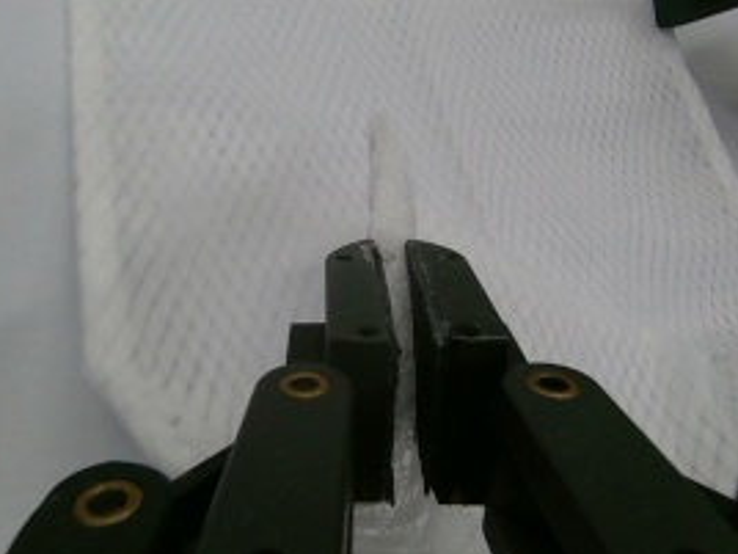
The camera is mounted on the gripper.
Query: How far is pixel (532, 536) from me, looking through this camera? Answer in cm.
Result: 7.6
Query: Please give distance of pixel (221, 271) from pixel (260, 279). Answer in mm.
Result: 12
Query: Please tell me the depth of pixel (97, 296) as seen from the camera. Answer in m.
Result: 0.157
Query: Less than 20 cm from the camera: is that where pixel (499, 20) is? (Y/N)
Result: N
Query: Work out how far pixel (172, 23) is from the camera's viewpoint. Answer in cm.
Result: 21.2
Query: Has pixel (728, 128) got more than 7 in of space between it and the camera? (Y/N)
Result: Y
